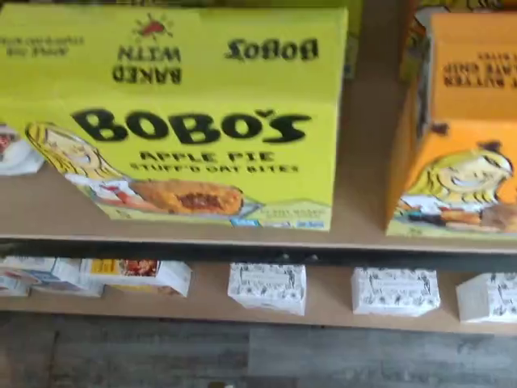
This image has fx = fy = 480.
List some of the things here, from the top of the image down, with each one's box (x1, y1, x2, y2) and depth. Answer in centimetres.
1. yellow-green snack box: [221, 0, 363, 79]; 31.6 cm
2. yellow-green snack box: [0, 4, 347, 230]; 20.3 cm
3. orange snack box: [388, 13, 517, 239]; 21.0 cm
4. white and yellow box: [0, 256, 103, 297]; 84.6 cm
5. white and yellow box: [81, 259, 191, 297]; 81.0 cm
6. white patterned box: [228, 264, 307, 315]; 79.2 cm
7. white patterned box: [351, 268, 440, 317]; 77.5 cm
8. white patterned box: [456, 272, 517, 323]; 76.7 cm
9. white and yellow box: [0, 276, 30, 297]; 95.4 cm

